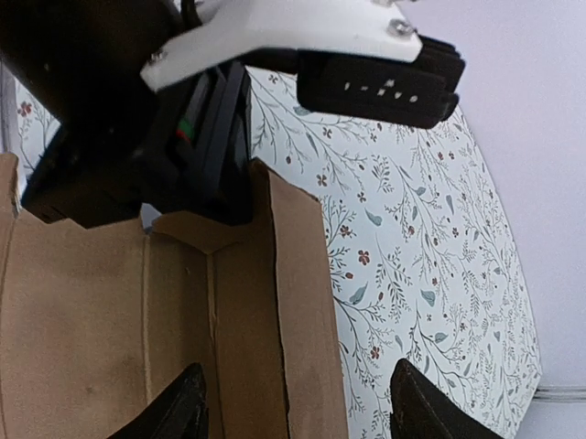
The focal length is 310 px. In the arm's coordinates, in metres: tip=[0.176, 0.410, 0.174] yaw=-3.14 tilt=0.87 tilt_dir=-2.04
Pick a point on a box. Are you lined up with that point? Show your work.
Box: at (113, 306)
Going straight down, the gripper lands at: (202, 342)
Error right in the picture ≈ -0.067 m
Error up in the picture ≈ 0.023 m
Picture right, in the arm's axes = (cos(yaw), sin(yaw)) = (cos(-3.14), sin(-3.14)) = (-1.000, -0.002)
Picture up, in the arm's axes = (-sin(yaw), cos(yaw)) = (0.002, -1.000)
Move = error right * picture right + error up * picture up = -0.067 * (-1.000, -0.002) + 0.023 * (0.002, -1.000) = (0.067, -0.023) m
Target = tip + move = (0.176, 0.410) + (0.067, -0.023) = (0.243, 0.387) m
Length of the move = sqrt(0.067^2 + (-0.023)^2) = 0.071 m
Lined up (within 0.02 m)? 0.071 >= 0.02, so no
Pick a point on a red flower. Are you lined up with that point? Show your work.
Red flower: at (363, 255)
Going straight down, the gripper lands at: (202, 342)
Error right in the picture ≈ 0.167 m
Error up in the picture ≈ 0.085 m
Picture right, in the arm's axes = (cos(yaw), sin(yaw)) = (cos(-3.14), sin(-3.14)) = (-1.000, -0.002)
Picture up, in the arm's axes = (-sin(yaw), cos(yaw)) = (0.002, -1.000)
Move = error right * picture right + error up * picture up = 0.167 * (-1.000, -0.002) + 0.085 * (0.002, -1.000) = (-0.167, -0.085) m
Target = tip + move = (0.176, 0.410) + (-0.167, -0.085) = (0.009, 0.325) m
Length of the move = sqrt((-0.167)^2 + (-0.085)^2) = 0.187 m
Lined up (within 0.02 m)? 0.187 >= 0.02, so no
